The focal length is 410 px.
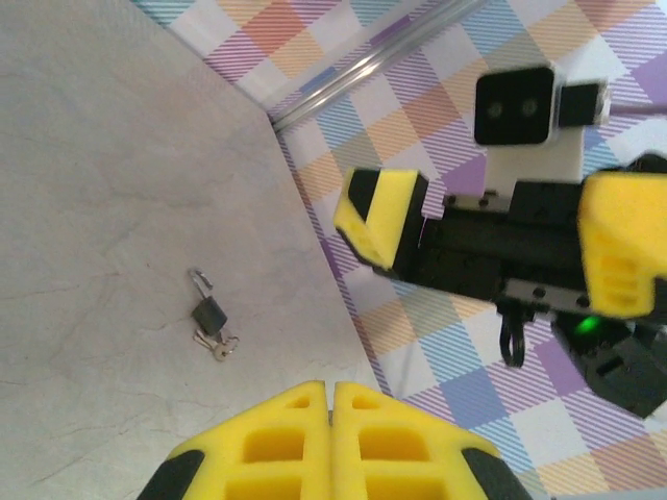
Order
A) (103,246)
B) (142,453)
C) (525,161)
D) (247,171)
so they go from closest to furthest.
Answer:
(525,161), (142,453), (103,246), (247,171)

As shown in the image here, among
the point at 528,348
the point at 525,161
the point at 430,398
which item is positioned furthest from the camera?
the point at 430,398

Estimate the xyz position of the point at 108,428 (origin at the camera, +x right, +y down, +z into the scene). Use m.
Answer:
(-0.133, 0.108, 0.247)

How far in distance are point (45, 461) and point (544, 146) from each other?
309 millimetres

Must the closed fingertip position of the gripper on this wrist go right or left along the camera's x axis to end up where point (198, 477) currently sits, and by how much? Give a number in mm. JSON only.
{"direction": "left", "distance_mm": 19}

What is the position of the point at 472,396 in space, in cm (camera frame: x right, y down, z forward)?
(25.7, 25.7, 72.1)

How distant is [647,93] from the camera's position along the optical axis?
0.677m

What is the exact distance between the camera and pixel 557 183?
20.2 centimetres

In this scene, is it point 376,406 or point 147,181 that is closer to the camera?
point 376,406

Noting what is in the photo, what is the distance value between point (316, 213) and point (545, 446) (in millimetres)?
601

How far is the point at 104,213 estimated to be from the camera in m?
0.328

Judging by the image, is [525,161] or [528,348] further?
[528,348]

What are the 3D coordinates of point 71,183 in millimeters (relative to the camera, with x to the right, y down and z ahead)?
(-196, -52, 311)

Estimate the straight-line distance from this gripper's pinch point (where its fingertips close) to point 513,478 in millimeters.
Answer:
44

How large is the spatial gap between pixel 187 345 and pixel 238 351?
67 mm

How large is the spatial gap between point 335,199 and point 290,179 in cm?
12.4

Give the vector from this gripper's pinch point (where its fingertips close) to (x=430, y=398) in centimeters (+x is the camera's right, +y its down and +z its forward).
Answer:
(18.8, 23.4, 65.4)

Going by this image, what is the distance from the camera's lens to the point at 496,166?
0.234 meters

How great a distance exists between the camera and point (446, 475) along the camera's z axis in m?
0.058

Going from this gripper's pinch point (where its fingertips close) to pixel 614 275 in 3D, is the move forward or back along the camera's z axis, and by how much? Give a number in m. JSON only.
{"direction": "forward", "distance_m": 0.046}

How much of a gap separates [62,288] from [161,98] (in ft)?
1.042

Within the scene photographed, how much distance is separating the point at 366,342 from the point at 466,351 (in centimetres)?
18.8

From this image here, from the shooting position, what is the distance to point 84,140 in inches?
13.62

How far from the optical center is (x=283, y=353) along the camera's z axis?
0.471 m

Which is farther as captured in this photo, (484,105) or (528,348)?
(528,348)

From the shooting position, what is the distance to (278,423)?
0.071 metres

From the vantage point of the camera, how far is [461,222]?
234 millimetres
